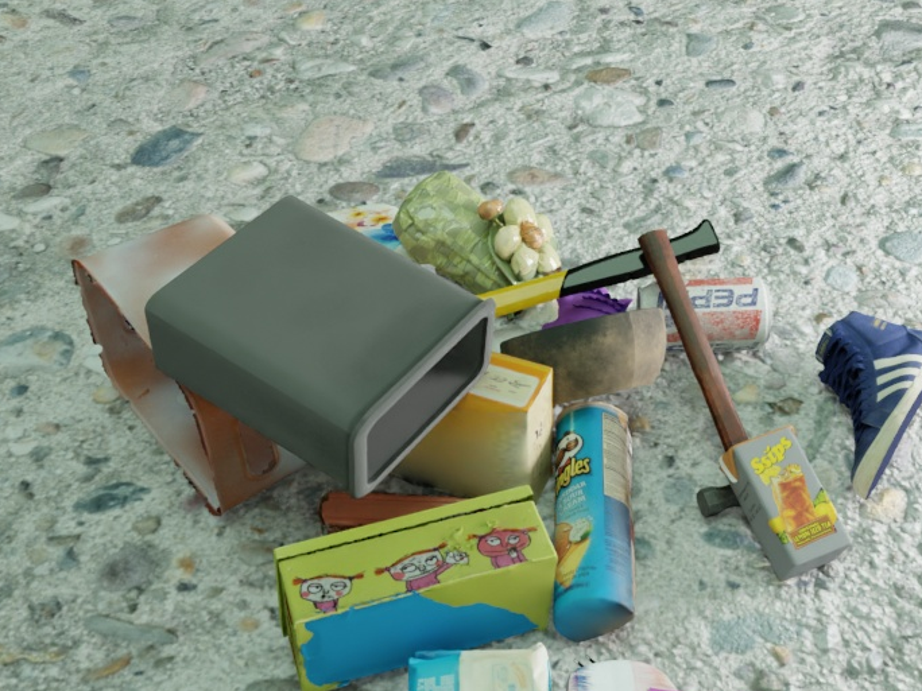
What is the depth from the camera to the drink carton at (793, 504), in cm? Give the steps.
Edges: (752, 437), (817, 566)
Real size across the line of sight ~ 13.3 cm
Size in pixels = sqrt((817 - 752)**2 + (566 - 437)**2) = 144 px
Focal length ~ 1240 px
Distance from the camera = focal length * real size / size in pixels = 1240 * 13.3 / 144 = 114.5 cm
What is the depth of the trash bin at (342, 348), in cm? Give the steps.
Edges: (194, 262), (442, 419)
Real size across the line of sight ~ 24.8 cm
Size in pixels = sqrt((442 - 194)**2 + (419 - 262)**2) = 294 px
Distance from the camera = focal length * real size / size in pixels = 1240 * 24.8 / 294 = 104.6 cm
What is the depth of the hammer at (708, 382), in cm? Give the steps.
Edges: (665, 230), (712, 516)
Real size across the line of sight ~ 28.8 cm
Size in pixels = sqrt((712 - 665)**2 + (516 - 230)**2) = 290 px
Distance from the camera = focal length * real size / size in pixels = 1240 * 28.8 / 290 = 123.1 cm
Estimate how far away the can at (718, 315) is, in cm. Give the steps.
Edges: (634, 305), (769, 299)
Real size across the line of sight ~ 14.5 cm
Size in pixels = sqrt((769 - 634)**2 + (305 - 299)**2) = 135 px
Distance from the camera = focal length * real size / size in pixels = 1240 * 14.5 / 135 = 133.2 cm
